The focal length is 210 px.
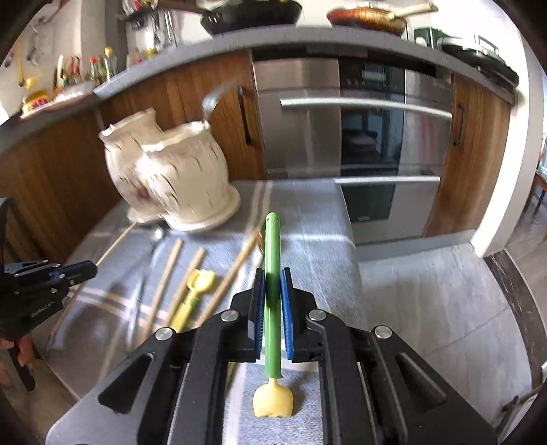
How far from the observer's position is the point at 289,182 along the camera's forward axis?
0.313m

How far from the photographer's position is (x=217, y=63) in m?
0.373

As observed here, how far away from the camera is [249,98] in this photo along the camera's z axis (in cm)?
43.3

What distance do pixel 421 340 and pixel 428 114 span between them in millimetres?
694

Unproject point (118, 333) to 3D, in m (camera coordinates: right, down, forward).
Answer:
(-0.148, 0.106, 0.143)

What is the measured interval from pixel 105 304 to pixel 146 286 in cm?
6.1

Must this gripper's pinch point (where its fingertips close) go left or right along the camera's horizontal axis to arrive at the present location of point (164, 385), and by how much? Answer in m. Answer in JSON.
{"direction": "left", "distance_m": 0.035}

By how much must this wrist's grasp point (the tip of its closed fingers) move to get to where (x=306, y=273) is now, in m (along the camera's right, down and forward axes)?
(0.031, 0.007, 0.054)

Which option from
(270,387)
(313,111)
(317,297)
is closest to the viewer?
(270,387)

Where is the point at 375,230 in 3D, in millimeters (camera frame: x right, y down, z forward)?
(375, 22, 687)

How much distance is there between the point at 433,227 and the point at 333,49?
29.35 inches

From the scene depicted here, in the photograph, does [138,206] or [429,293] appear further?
[429,293]

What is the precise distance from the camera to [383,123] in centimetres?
45.4

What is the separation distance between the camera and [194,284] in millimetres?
184

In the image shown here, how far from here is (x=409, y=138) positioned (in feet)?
1.540

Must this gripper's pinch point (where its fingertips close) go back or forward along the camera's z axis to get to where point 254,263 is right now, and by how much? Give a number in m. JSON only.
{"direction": "forward", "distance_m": 0.071}

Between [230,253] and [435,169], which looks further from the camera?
[435,169]

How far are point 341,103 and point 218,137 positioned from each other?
1.019 feet

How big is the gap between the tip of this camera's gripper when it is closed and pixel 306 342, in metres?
0.062

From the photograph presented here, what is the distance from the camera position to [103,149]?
46.0cm

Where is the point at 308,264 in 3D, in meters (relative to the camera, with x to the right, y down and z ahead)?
(0.035, 0.037, 0.192)

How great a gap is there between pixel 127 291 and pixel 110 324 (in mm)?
45

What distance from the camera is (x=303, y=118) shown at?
0.462m

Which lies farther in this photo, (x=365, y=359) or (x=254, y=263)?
(x=254, y=263)

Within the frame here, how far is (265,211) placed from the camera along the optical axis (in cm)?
26.6

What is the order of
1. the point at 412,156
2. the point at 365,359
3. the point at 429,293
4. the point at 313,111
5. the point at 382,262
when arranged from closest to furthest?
1. the point at 365,359
2. the point at 313,111
3. the point at 412,156
4. the point at 429,293
5. the point at 382,262

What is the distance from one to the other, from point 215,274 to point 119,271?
13.7cm
